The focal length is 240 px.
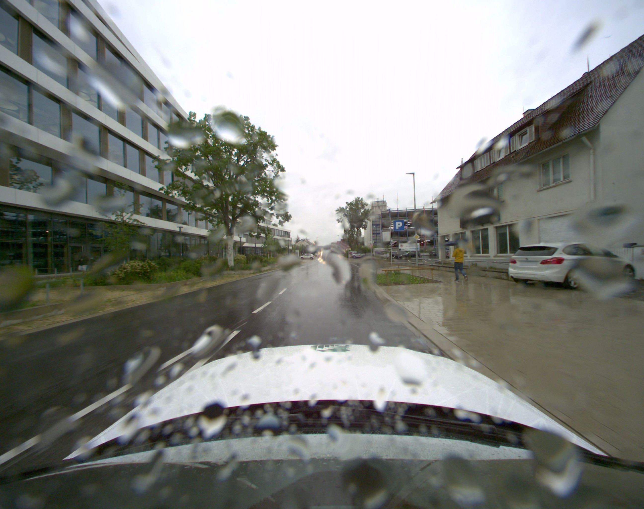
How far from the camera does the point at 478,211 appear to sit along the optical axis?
18225mm

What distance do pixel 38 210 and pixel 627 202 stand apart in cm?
3666

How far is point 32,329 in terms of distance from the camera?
527cm

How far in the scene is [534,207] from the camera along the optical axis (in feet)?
44.5

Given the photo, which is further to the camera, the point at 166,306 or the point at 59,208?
the point at 59,208

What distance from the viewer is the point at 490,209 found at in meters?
17.0

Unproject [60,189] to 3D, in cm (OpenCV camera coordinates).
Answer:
(-2237, -528, 2023)

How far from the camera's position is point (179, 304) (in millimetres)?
12407

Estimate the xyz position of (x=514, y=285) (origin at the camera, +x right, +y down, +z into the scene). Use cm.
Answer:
(695, 120, 892)

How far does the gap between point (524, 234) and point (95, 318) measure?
64.4 feet

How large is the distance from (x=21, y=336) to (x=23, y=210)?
21764 millimetres

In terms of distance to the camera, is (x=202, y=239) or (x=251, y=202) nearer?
(x=251, y=202)

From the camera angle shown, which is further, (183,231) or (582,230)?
(183,231)

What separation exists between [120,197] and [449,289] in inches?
708

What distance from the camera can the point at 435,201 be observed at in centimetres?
2388

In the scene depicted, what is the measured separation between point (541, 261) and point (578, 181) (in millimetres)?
6430

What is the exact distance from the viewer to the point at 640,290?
7.17m

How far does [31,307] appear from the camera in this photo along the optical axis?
6.05 metres

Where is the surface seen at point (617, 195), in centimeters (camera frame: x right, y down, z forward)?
(1245, -241, 1031)

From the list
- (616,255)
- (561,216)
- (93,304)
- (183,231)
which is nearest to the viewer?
(93,304)

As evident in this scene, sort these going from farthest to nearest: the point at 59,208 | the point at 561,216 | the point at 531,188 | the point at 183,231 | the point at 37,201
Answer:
the point at 183,231
the point at 59,208
the point at 37,201
the point at 531,188
the point at 561,216

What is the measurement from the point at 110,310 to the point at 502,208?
2058 cm

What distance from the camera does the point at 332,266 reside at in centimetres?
6899
